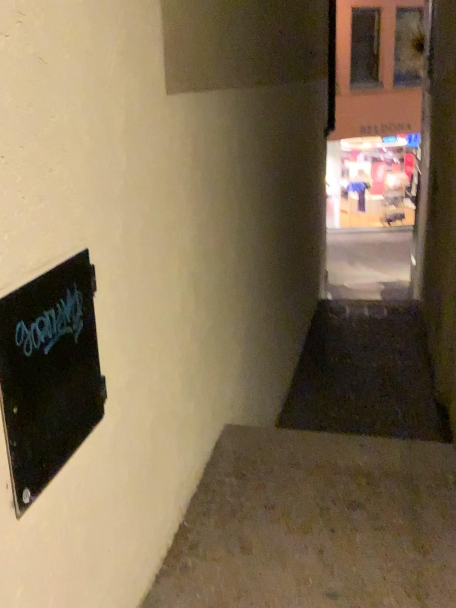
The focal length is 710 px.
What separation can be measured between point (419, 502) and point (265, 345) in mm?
2055

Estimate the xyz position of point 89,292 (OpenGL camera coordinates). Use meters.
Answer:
(-0.39, 0.03, -1.98)

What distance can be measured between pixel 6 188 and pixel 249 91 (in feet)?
10.3

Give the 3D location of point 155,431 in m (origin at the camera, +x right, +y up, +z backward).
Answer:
(-0.27, -0.47, -2.61)

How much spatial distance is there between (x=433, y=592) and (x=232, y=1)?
10.3 feet

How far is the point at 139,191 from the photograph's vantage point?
2.37m

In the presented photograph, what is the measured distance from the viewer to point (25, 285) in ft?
5.33

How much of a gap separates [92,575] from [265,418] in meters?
2.81

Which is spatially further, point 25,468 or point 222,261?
point 222,261

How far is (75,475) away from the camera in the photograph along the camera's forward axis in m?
1.96

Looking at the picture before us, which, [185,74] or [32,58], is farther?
[185,74]

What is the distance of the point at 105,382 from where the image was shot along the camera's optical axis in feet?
6.97

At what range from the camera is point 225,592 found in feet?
8.18

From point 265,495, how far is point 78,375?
1424 mm

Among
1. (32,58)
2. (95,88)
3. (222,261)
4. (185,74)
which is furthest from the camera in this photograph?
(222,261)

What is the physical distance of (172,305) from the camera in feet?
9.23

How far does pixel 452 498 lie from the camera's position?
9.82ft

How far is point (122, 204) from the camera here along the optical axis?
87.1 inches

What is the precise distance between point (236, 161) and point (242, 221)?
0.39 m

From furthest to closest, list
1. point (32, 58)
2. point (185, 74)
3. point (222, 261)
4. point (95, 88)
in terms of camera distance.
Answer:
1. point (222, 261)
2. point (185, 74)
3. point (95, 88)
4. point (32, 58)

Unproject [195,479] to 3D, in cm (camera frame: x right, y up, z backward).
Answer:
(-15, -79, -319)

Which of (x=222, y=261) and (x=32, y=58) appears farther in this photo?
(x=222, y=261)

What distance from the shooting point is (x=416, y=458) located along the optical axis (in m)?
3.35
